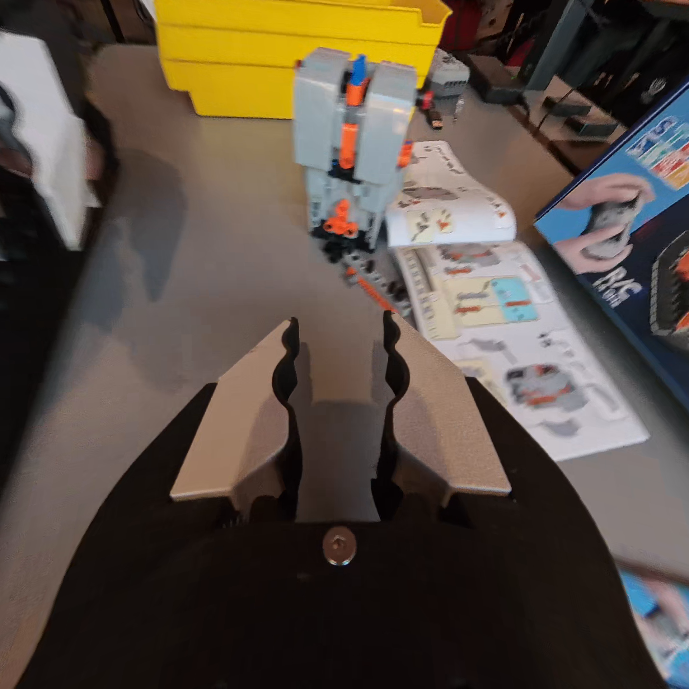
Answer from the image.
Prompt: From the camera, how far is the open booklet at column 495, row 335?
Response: 214 mm

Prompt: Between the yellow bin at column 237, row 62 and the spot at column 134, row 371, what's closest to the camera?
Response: The spot at column 134, row 371

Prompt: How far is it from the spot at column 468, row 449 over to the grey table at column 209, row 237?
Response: 251 mm

